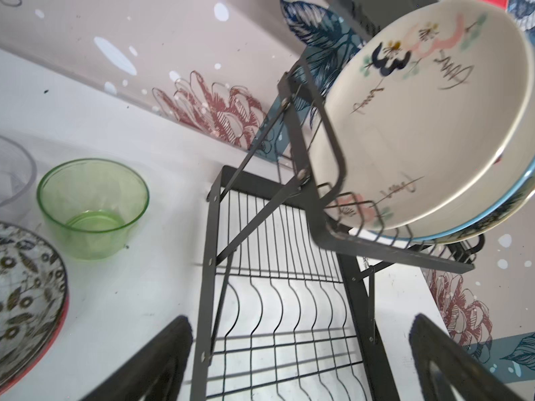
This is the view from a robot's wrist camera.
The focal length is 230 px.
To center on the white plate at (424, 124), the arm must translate right.
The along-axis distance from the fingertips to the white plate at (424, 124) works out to 13.4cm.
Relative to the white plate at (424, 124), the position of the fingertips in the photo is lower.
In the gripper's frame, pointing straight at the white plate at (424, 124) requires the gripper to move up.
